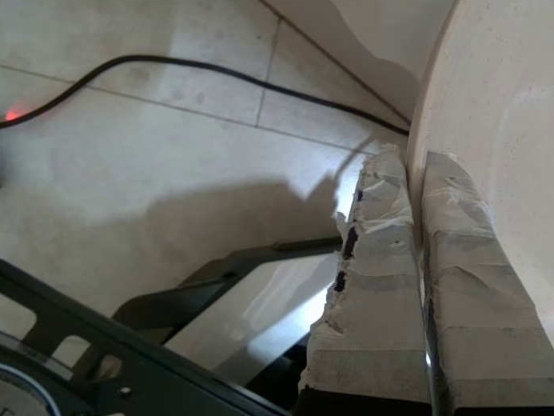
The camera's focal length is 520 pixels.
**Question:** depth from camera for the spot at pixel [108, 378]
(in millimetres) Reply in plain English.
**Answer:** Relative to the camera, the spot at pixel [108, 378] sits at a depth of 293 mm.

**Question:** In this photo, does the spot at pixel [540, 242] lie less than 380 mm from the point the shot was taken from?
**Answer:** Yes

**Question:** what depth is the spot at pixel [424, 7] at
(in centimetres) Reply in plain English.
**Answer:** The distance from the camera to the spot at pixel [424, 7] is 37.7 cm.

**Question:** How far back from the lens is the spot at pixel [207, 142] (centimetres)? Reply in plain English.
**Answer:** Along the camera's viewing axis, the spot at pixel [207, 142] is 72.9 cm out.

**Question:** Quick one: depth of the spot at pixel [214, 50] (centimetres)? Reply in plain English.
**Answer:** The spot at pixel [214, 50] sits 71.5 cm from the camera.

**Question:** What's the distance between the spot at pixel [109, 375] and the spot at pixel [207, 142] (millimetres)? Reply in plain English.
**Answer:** The segment joining the spot at pixel [109, 375] and the spot at pixel [207, 142] has a length of 469 mm.

